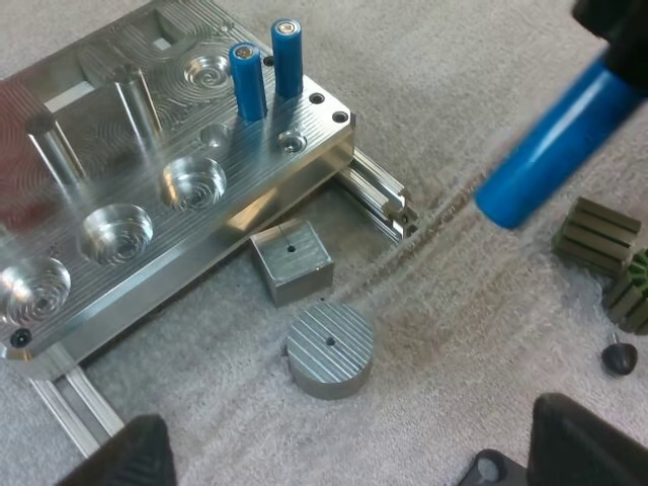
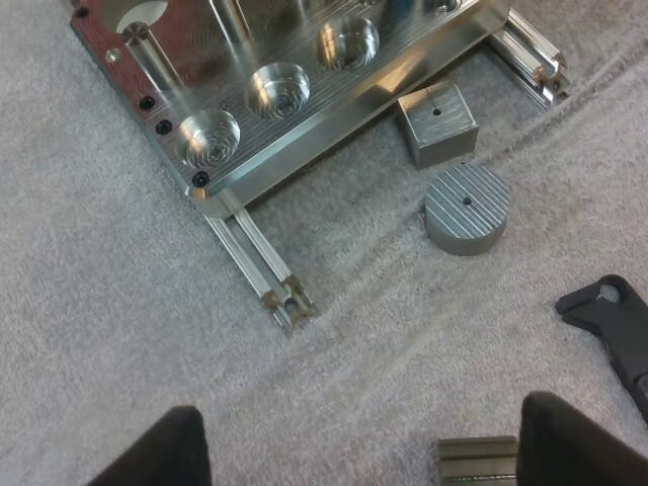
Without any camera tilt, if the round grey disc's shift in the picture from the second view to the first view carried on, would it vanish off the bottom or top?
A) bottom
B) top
A) bottom
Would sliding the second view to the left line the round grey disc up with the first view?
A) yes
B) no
A) yes
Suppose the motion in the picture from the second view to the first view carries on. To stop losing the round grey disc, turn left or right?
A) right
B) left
B) left
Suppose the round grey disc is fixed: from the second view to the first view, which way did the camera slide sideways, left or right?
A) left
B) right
B) right
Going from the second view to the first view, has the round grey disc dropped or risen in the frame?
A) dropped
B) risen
A) dropped
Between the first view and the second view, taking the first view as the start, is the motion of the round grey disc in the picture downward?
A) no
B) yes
A) no
